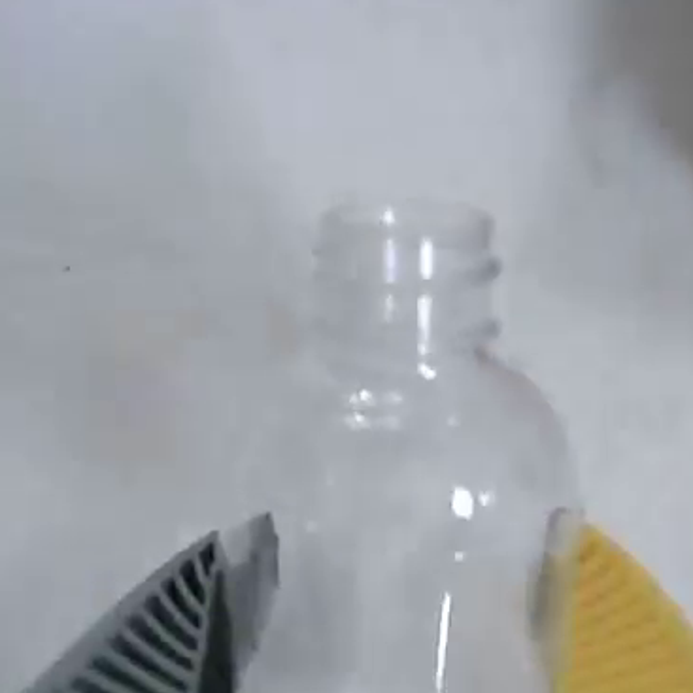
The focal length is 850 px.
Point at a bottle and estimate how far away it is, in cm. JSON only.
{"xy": [391, 688], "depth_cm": 11.9}
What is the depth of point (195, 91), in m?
0.176
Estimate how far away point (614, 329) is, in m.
0.175
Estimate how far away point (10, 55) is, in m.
0.177
